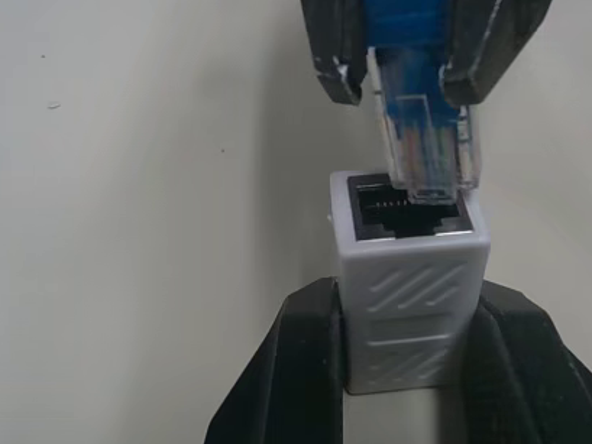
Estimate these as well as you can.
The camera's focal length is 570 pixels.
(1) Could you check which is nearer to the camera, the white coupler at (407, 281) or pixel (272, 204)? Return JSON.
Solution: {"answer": "white coupler at (407, 281)"}
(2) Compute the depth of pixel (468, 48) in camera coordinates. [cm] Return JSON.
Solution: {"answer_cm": 6.4}
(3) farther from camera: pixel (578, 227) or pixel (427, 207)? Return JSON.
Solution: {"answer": "pixel (578, 227)"}
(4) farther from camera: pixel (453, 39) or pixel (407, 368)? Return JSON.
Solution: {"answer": "pixel (407, 368)"}
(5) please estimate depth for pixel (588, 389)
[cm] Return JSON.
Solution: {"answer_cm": 6.2}
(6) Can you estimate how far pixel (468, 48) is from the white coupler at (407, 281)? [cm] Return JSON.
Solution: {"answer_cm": 3.1}
